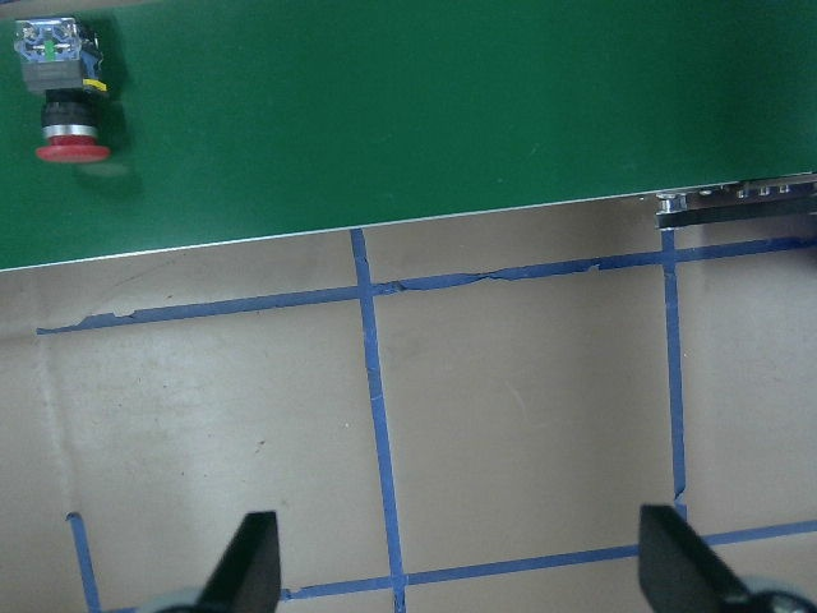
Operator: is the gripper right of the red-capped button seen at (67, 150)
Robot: yes
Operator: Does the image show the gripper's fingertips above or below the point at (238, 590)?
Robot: above
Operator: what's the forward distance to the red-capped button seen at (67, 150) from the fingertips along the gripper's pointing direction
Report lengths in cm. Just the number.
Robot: 20.4
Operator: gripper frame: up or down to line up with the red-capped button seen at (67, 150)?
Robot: up
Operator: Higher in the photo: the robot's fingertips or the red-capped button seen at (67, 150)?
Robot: the red-capped button seen at (67, 150)
